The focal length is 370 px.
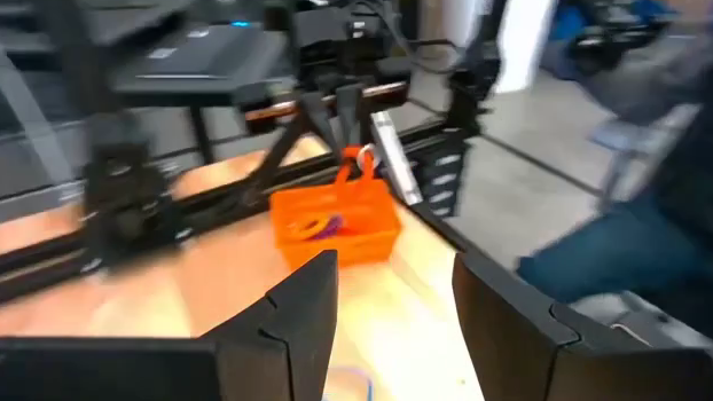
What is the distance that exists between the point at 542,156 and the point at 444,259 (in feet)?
5.941

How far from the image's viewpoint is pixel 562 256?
0.819 meters

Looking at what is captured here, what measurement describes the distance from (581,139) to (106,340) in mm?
2583

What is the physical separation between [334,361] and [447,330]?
0.129m

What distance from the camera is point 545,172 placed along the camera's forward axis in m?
1.897

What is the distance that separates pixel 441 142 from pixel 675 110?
44.1cm

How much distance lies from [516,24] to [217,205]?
255.5cm

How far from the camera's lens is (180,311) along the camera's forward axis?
425 mm

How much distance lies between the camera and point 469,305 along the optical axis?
3.64 inches

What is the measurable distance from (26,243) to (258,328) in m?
0.609

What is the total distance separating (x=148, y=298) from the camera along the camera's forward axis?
43.8cm

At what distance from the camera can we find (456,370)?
368 mm

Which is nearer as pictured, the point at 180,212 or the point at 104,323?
the point at 104,323

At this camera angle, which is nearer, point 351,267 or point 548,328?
point 548,328

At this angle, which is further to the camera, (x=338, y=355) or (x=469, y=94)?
(x=469, y=94)

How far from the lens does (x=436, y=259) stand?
19.43 inches

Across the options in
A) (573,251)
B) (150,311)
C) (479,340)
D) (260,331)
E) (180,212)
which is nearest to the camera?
(260,331)

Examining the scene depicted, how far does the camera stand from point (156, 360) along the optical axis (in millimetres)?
36

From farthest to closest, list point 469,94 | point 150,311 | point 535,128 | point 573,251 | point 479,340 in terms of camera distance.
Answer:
point 535,128, point 573,251, point 469,94, point 150,311, point 479,340

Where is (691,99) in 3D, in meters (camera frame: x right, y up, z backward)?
(0.601, 0.182, -0.655)

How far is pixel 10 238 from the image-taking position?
50.5cm

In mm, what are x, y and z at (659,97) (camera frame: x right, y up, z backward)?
(566, 191, -682)

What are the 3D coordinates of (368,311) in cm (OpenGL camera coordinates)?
(1.4, -12.7, -42.6)
